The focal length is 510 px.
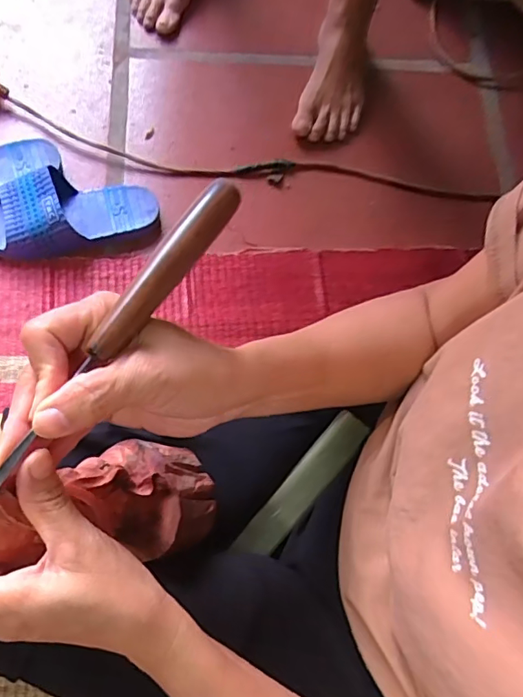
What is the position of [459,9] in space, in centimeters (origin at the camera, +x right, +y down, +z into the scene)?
(25.9, -46.3, 90.7)

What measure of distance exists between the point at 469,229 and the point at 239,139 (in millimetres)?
319

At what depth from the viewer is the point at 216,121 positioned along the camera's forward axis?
759 mm

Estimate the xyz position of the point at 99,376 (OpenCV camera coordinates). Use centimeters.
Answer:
(-7.6, 1.5, 22.4)

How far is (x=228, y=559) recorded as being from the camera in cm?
37.8

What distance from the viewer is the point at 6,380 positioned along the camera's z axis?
52.1cm

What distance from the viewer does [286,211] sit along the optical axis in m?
0.707

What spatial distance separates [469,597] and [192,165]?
1.972 ft

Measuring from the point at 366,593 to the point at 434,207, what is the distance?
0.556 metres

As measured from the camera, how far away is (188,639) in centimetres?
22.9

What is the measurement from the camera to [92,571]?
212 mm

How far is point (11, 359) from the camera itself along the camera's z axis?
0.534 m

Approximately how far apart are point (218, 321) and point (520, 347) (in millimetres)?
388

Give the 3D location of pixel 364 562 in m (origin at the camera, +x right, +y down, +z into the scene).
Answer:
(0.065, 0.147, 0.338)

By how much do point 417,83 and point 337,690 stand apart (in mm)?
828

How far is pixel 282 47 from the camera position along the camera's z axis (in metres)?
0.969

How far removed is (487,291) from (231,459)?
0.206 metres

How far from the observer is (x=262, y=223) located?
689mm
